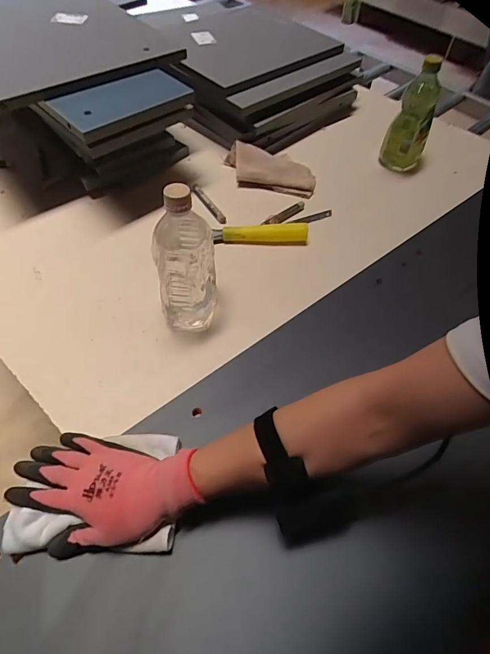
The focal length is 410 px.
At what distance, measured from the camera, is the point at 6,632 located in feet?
1.190

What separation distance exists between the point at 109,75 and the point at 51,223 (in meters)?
0.256

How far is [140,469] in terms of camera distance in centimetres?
40.1

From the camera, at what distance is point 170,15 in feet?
4.048

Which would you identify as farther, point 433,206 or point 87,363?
point 433,206

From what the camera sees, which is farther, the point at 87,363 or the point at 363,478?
the point at 87,363

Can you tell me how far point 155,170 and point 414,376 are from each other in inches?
26.09

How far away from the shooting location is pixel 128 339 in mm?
563

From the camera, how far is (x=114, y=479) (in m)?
0.394

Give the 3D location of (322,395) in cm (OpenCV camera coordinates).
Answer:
(6.9, 6.1, 36.3)

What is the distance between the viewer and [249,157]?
787 millimetres

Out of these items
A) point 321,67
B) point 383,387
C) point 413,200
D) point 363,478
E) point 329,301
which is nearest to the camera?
point 383,387

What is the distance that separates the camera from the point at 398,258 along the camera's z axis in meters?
0.666

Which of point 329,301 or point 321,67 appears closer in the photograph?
point 329,301

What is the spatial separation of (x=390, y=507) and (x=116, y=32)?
957mm

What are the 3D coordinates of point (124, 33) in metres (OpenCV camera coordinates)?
(-0.245, -0.593, 0.823)

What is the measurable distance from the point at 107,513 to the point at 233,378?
0.207 m

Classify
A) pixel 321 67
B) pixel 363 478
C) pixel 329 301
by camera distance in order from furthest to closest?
pixel 321 67 → pixel 329 301 → pixel 363 478

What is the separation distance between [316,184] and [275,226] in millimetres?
179

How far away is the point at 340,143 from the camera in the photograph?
92.0 cm

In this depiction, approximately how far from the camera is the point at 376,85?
2.396 m

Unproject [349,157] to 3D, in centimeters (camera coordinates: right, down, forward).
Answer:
(23.2, -37.5, 90.0)

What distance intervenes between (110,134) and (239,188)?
10.19 inches
